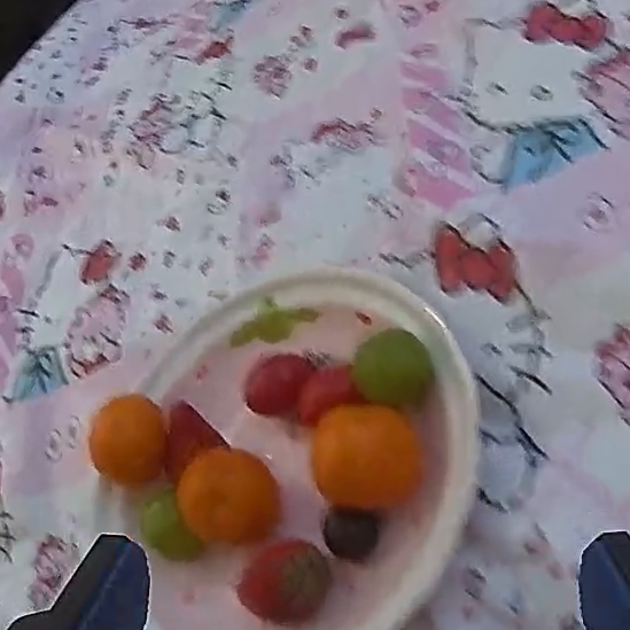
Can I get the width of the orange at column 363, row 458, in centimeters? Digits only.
4.2
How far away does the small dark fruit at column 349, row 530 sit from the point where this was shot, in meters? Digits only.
0.277
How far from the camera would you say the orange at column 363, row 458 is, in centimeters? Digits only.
26.5
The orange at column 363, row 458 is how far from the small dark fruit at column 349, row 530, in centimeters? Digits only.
3.4
